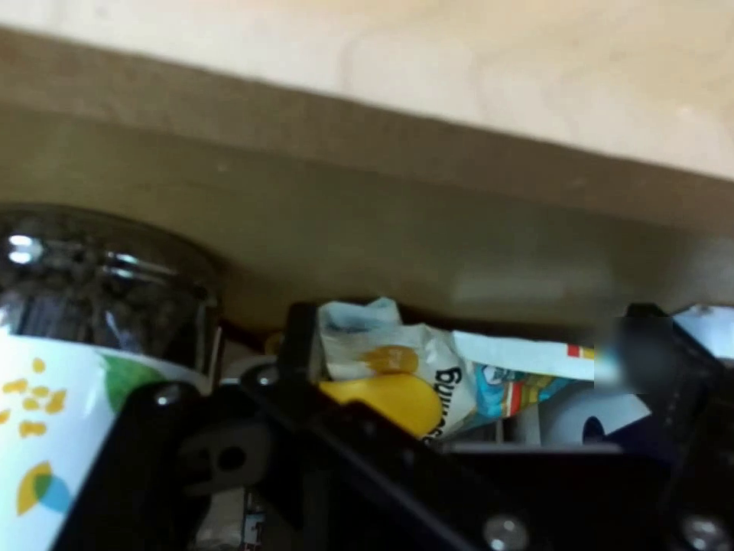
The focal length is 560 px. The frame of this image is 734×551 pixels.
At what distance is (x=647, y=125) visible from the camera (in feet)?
0.283

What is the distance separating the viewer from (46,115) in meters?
0.083

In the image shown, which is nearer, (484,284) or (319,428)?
(319,428)

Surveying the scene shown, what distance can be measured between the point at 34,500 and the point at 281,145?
80 millimetres

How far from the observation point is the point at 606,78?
8.7cm

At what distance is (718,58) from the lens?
3.71 inches

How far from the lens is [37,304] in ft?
0.371

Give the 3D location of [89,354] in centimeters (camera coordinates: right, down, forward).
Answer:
(-5.7, 1.6, 11.4)

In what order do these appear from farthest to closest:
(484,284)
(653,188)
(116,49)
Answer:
(484,284) → (653,188) → (116,49)

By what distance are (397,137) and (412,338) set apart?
0.314 feet

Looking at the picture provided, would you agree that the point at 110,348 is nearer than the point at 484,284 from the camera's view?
Yes

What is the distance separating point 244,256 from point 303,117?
6.3cm

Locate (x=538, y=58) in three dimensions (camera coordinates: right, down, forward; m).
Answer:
(0.026, -0.033, 0.084)

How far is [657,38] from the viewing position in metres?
0.092

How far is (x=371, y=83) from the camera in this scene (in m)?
0.076

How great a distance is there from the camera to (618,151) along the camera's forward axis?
0.083 metres

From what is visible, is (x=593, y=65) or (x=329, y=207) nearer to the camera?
(x=593, y=65)

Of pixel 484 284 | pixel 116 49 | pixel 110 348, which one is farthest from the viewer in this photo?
pixel 484 284

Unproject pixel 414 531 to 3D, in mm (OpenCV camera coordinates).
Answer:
(6, 34, 75)

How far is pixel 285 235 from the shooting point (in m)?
0.122

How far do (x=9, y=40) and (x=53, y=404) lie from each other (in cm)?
7.0

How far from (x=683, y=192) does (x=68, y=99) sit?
0.309ft

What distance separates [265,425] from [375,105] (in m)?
0.066
